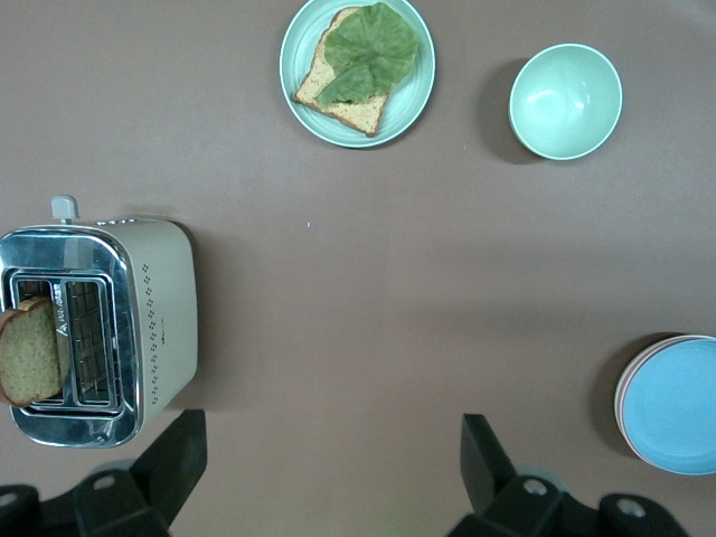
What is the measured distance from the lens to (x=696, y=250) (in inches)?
23.41

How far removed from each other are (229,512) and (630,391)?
0.634 metres

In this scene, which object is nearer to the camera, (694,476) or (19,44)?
(19,44)

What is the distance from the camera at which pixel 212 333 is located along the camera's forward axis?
0.639m

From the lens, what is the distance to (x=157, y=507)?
0.116 m

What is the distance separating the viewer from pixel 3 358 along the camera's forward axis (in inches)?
16.51

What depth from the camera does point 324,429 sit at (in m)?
0.659

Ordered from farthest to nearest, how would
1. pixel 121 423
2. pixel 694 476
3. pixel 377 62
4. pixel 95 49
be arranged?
pixel 694 476, pixel 95 49, pixel 377 62, pixel 121 423

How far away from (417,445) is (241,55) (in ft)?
2.002

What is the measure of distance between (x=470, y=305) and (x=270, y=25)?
466 millimetres

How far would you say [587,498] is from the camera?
662 millimetres

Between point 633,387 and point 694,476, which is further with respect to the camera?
point 694,476

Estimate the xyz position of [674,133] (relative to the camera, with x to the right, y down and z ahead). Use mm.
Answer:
(415, -185, 570)

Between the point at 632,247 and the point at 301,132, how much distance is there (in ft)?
1.586

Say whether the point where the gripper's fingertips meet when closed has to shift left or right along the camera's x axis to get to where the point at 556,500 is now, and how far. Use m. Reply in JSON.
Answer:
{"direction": "right", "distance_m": 0.056}

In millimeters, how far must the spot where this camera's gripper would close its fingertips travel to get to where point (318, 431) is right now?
529

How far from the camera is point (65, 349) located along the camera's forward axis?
46.4 cm

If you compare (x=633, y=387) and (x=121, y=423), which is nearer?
(x=121, y=423)

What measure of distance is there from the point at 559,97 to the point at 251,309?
1.661 feet

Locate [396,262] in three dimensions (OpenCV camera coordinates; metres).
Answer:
(0.049, -0.015, 0.612)

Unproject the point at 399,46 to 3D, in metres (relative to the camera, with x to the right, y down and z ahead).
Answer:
(0.048, -0.283, 0.537)

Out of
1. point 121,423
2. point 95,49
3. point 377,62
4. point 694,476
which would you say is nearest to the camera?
point 121,423

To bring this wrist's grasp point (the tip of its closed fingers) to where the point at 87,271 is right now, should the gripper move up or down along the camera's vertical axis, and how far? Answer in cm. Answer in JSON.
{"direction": "up", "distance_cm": 6.4}

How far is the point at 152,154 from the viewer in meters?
0.598

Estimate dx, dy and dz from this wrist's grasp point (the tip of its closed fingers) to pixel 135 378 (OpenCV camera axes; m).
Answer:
(-0.236, 0.053, 0.307)

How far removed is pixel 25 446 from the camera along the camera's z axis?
67.9cm

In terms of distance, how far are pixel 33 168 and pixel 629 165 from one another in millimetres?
824
